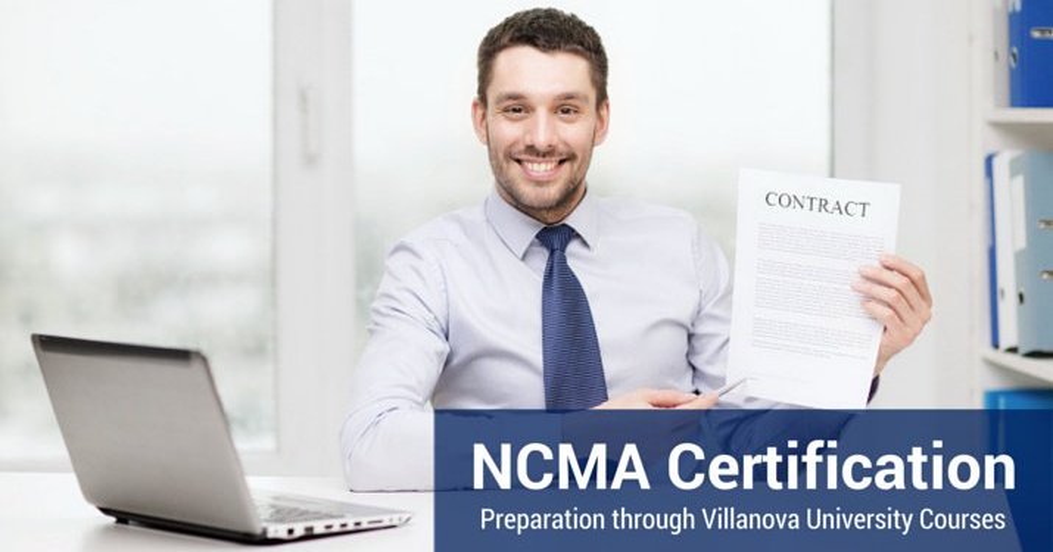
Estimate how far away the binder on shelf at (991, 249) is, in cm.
278.7
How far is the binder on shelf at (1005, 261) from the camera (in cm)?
272.7
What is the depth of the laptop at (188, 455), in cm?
157.0
